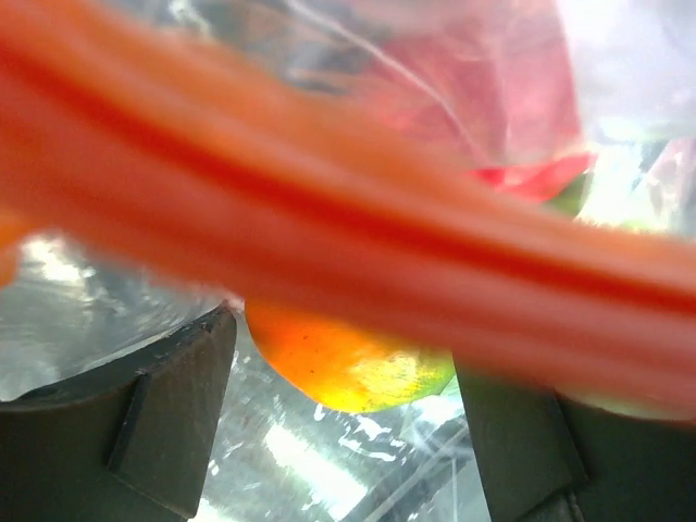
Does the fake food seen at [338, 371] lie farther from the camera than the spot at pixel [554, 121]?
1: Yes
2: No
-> 2
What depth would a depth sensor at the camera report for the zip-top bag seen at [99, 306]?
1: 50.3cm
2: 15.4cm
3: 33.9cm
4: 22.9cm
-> 2
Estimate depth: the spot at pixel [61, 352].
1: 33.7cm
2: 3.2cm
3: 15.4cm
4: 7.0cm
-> 3
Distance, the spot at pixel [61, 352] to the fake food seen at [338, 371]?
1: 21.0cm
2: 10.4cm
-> 2
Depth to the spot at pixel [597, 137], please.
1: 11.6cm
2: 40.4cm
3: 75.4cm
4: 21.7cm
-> 4
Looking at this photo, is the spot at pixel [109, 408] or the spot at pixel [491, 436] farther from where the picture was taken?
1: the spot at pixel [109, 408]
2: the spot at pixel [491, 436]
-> 2
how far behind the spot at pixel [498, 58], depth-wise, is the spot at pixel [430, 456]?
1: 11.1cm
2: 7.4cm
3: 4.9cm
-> 2
